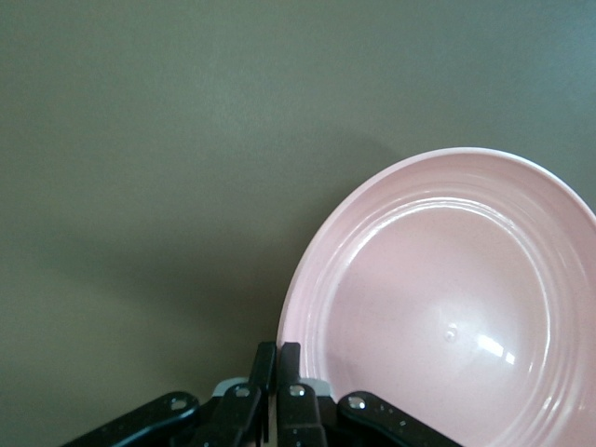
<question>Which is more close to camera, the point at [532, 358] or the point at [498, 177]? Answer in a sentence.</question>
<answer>That's the point at [498, 177].</answer>
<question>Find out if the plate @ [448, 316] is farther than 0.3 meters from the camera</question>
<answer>No.</answer>
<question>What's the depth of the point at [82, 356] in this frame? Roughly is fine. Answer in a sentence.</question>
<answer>It's roughly 0.22 meters from the lens.</answer>
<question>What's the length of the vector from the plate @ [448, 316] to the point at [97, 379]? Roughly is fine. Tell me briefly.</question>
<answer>0.22 meters</answer>
